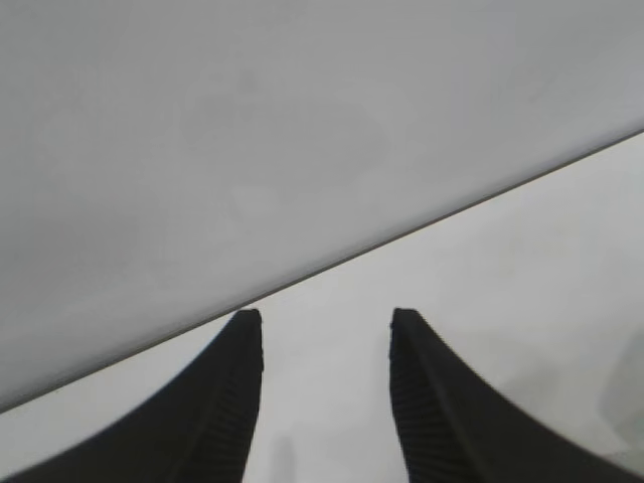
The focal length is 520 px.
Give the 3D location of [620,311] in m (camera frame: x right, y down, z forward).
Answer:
(0.219, 0.063, 0.393)

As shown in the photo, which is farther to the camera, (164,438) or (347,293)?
(347,293)

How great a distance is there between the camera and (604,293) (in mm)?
404

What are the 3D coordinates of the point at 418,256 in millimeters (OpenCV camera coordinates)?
(70, 22, 404)

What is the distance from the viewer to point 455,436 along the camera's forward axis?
74mm

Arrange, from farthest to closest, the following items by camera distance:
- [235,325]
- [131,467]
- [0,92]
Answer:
[0,92]
[235,325]
[131,467]

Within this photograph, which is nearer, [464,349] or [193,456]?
[193,456]

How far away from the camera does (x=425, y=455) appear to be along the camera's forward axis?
0.09m

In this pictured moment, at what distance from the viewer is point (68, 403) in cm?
30.3

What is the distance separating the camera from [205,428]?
0.240 feet

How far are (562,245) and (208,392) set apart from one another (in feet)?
1.34

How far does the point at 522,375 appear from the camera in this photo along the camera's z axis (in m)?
0.35

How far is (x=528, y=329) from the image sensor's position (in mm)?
375

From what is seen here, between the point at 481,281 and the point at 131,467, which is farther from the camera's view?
the point at 481,281

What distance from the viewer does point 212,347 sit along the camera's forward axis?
0.328 ft

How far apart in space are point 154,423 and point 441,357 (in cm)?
5.1

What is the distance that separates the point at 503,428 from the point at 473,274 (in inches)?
13.29

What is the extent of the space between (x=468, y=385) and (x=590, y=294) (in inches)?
14.25

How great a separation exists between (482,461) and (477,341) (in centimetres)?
31.3

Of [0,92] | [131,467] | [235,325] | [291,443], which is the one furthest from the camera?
[291,443]

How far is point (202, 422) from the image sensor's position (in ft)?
0.24

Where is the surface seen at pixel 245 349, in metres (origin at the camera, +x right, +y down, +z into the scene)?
(-0.016, 0.023, 0.099)
